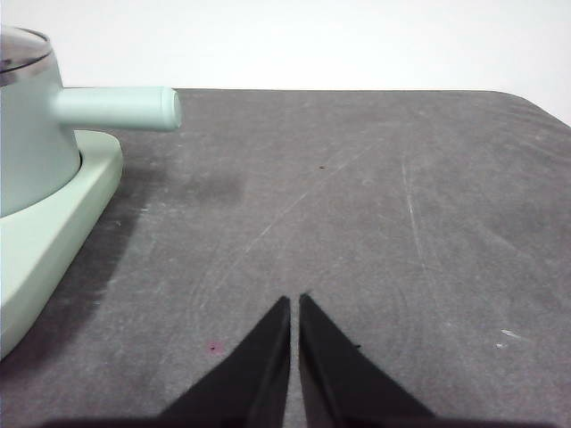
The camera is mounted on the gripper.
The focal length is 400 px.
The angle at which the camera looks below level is 34 deg.
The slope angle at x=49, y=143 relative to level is 85 deg.
